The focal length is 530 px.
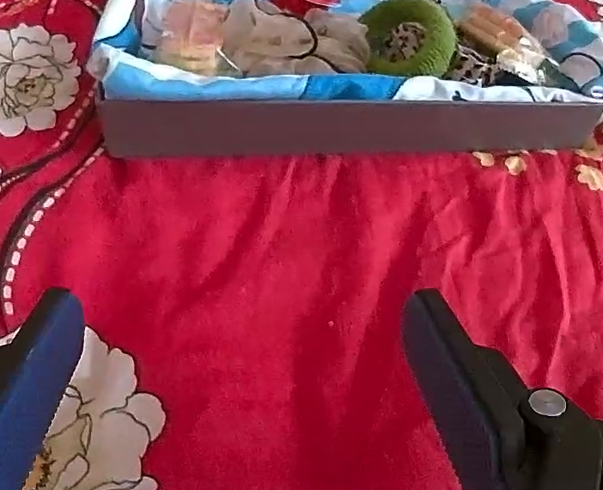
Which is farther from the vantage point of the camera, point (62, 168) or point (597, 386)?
point (62, 168)

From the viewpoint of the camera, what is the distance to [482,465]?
0.252 ft

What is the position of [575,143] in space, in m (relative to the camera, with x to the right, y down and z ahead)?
(0.178, -0.058, 0.306)

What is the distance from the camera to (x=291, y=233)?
0.814 ft

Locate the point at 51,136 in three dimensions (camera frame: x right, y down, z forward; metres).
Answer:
(-0.139, -0.057, 0.268)

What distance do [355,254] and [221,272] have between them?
0.201ft

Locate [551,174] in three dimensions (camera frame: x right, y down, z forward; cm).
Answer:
(14.8, -3.6, 28.8)

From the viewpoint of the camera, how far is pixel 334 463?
187 mm

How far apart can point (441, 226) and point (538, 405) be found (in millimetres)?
182

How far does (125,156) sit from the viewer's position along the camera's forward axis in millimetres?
263

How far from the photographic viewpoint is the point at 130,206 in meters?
0.246

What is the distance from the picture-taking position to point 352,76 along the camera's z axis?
0.254 metres

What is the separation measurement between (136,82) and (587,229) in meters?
0.248

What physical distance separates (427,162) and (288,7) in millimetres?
134

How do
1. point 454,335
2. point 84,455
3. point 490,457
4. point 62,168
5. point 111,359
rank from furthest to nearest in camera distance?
1. point 62,168
2. point 111,359
3. point 84,455
4. point 454,335
5. point 490,457

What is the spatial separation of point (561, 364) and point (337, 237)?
0.122 metres

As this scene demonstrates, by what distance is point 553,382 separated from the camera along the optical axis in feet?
0.694

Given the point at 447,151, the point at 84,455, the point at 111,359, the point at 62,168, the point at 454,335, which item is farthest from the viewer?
the point at 447,151

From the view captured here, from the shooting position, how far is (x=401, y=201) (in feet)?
0.867

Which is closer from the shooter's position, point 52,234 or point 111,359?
point 111,359

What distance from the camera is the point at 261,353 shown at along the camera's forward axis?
0.212 m

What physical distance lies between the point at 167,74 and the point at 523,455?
0.717 ft
